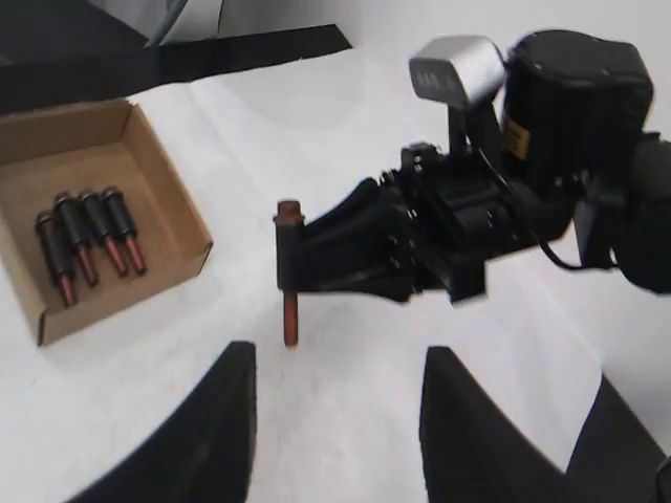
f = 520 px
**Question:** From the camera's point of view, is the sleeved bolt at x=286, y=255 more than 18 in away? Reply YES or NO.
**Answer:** NO.

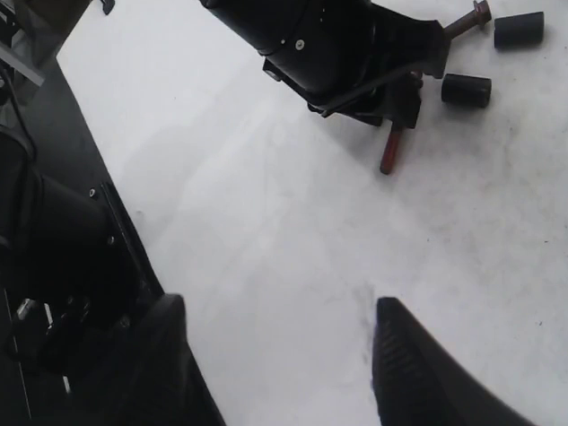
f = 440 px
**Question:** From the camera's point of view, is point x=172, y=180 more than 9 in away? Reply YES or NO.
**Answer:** YES.

